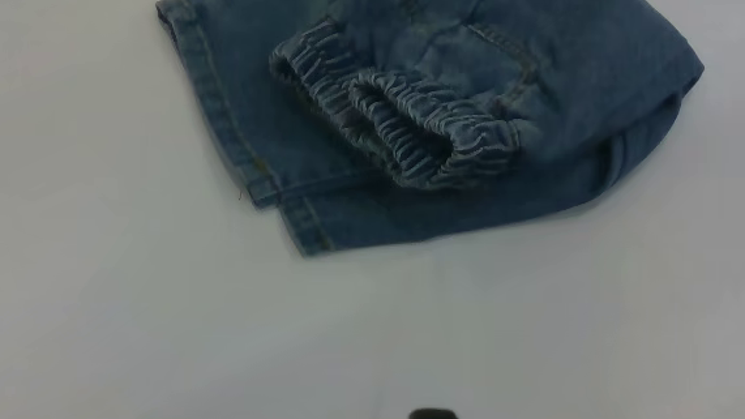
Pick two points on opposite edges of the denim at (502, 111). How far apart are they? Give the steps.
Real size ≈ 30.4 cm
Edge pixels: (204, 111), (677, 111)
Size in the image = 677 − 204 = 473 px
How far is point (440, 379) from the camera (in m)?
0.449
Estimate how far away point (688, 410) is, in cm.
44.3
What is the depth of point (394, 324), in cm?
46.5
